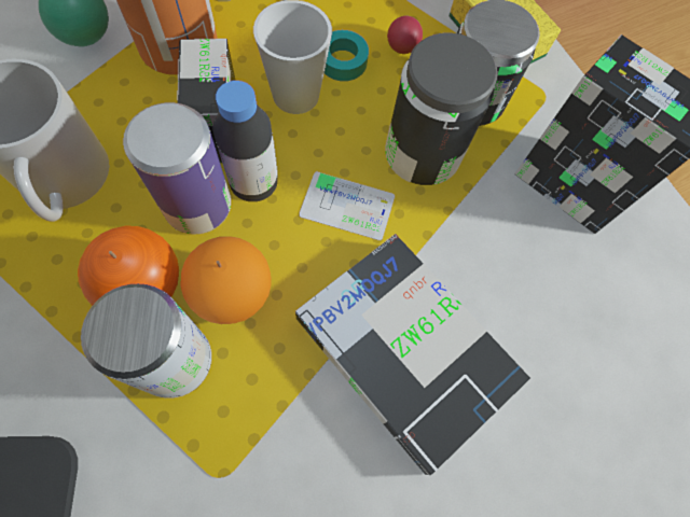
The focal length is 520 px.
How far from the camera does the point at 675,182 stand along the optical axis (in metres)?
1.442

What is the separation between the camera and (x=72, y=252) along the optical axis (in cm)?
49.6

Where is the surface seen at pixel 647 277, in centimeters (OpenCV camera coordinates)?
(30.1, 1.9, 52.1)

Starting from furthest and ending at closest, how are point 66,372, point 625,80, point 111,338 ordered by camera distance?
point 66,372 > point 625,80 > point 111,338

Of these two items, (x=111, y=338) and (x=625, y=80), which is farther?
(x=625, y=80)

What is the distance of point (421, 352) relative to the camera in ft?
1.489

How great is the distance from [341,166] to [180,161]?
0.191 meters

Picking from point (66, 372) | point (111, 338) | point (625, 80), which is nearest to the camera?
point (111, 338)

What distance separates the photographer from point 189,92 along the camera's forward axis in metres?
0.470

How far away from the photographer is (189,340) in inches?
15.00

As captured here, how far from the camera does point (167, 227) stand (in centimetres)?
51.0

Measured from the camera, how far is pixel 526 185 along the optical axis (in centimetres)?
55.1

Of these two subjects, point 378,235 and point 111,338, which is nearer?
point 111,338

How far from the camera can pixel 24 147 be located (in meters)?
0.418

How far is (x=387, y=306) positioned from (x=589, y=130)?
9.00 inches

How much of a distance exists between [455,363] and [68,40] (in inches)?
20.10

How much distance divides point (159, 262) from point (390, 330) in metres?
0.204

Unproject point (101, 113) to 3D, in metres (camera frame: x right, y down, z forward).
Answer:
(-0.256, -0.153, 0.553)

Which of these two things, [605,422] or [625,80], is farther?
[605,422]

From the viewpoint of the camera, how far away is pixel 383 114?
22.52 inches

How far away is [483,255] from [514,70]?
0.177m

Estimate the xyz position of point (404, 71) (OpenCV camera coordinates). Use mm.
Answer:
(51, -160, 449)

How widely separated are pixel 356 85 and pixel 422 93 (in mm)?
178
